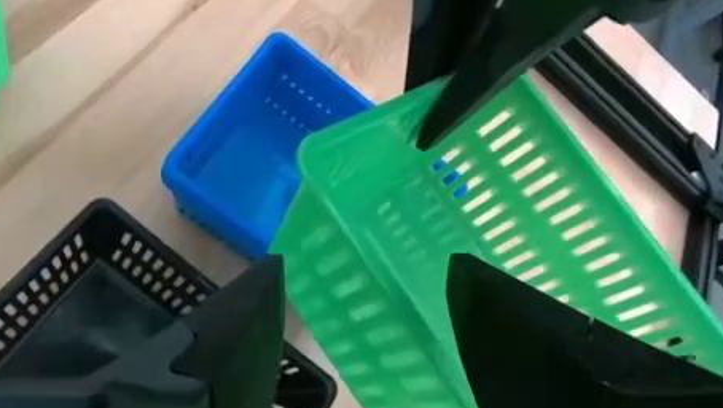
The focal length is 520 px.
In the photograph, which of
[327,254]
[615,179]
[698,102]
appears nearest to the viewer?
[327,254]

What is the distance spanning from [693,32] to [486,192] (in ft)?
9.07

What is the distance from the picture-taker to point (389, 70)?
16.29 inches

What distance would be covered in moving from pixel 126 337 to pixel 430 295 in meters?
0.16

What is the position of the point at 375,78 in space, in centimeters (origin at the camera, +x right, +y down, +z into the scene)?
(1.0, -9.8, 40.4)

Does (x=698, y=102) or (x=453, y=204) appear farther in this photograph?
(x=698, y=102)

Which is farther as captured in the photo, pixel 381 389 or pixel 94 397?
pixel 381 389

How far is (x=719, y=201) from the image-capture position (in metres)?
0.53

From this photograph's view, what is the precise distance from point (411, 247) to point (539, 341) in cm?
14.5

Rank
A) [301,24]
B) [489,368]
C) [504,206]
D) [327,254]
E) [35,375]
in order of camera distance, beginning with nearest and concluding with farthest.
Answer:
[489,368], [327,254], [504,206], [35,375], [301,24]

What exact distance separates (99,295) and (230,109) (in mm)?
121

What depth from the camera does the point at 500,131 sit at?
7.87 inches

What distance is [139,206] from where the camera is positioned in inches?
11.29

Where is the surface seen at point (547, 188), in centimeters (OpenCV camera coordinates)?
(6.9, -0.6, 20.2)

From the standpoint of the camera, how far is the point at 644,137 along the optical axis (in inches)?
20.90

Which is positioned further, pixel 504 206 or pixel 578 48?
pixel 578 48

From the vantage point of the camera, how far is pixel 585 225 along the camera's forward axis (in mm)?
201

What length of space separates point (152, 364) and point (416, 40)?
0.14m

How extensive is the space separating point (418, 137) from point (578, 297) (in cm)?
9.5

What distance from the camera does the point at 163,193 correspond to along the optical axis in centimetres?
29.6

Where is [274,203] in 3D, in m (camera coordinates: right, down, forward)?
(-0.056, -0.001, 0.326)

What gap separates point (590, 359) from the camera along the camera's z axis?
6.6 cm

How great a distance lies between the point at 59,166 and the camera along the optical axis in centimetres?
27.1
